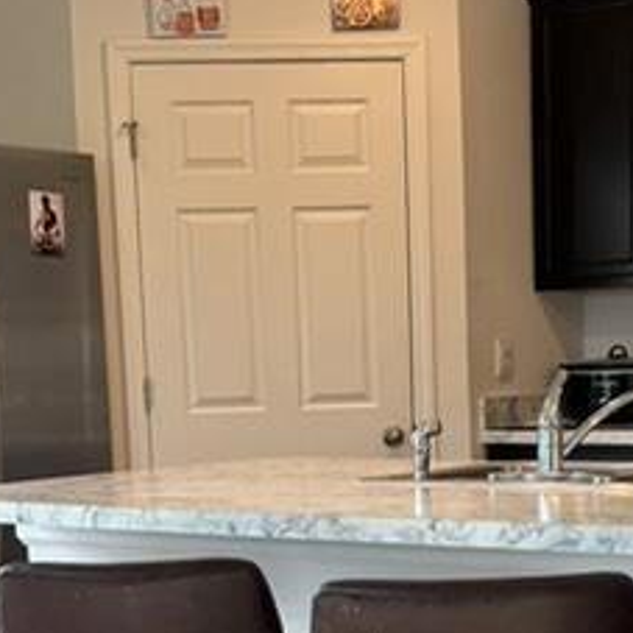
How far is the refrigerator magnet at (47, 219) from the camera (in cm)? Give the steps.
Edges: (46, 189), (49, 257)
Actual size ≈ 19.8 cm
Size in the image = √((49 - 46)² + (257 - 189)²) = 68 px
Focal length ≈ 1570 px
Distance from the camera = focal length · actual size / size in the image = 1570 · 19.8 / 68 = 457.1 cm
